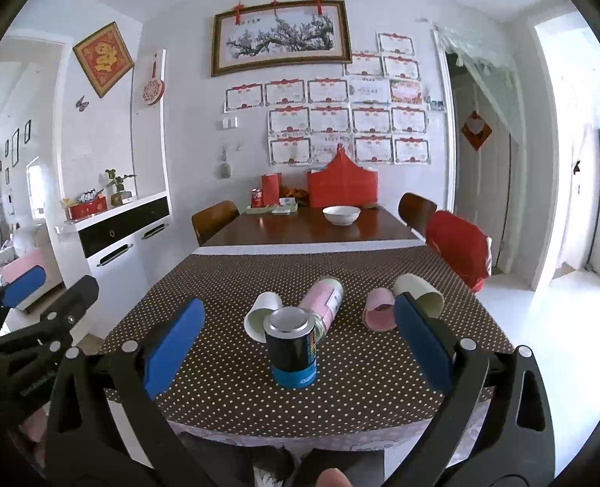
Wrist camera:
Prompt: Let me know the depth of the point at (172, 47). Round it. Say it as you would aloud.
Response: four feet

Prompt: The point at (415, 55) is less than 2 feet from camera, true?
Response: no

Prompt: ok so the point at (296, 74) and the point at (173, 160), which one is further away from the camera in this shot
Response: the point at (173, 160)

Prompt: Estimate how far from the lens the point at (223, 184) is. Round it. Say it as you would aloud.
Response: five feet

